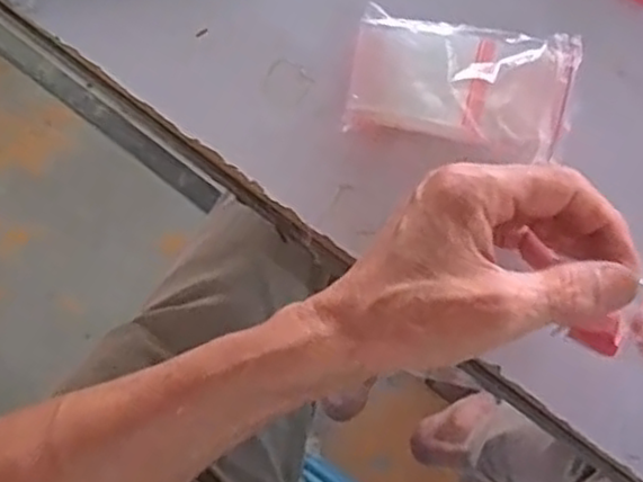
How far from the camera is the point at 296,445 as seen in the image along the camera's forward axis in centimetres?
55.9

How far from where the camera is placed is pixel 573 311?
1.016 ft

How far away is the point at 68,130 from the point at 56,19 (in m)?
0.799

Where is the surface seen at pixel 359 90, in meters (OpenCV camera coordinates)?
(0.020, -0.079, 0.406)

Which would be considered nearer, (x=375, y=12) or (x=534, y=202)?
(x=534, y=202)

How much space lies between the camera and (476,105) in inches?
15.99

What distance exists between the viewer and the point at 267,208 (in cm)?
41.3

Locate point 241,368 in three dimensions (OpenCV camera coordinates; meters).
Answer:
(-0.033, 0.051, 0.320)

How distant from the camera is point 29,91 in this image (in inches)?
46.25

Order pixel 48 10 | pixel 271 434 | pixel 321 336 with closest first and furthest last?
pixel 321 336 → pixel 48 10 → pixel 271 434

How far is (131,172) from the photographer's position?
118.3 cm

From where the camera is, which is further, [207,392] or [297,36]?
[297,36]

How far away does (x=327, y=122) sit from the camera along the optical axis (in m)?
0.417

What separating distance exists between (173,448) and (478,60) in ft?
0.791

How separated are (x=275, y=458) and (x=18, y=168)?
0.827m

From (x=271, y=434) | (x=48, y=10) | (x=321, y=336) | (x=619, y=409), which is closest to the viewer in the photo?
(x=321, y=336)

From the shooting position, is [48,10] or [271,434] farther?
[271,434]

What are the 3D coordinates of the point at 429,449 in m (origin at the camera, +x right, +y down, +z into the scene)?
(0.122, 0.236, 0.914)

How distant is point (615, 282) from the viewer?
31.8 cm

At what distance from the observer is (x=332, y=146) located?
1.359 ft

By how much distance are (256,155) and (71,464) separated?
0.177 meters

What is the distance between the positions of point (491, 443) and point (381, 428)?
1.344ft

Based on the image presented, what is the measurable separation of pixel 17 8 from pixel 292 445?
0.336 m
